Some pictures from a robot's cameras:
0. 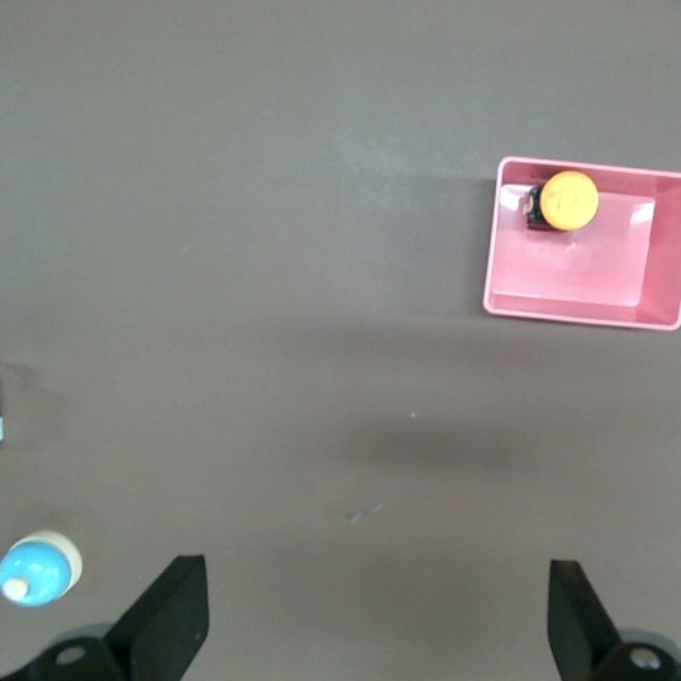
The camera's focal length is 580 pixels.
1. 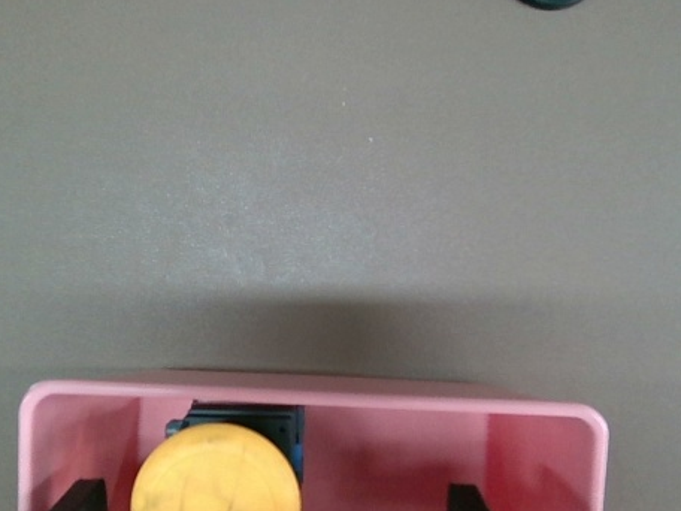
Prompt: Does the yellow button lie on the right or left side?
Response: Left.

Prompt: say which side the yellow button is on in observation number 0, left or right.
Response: Right.

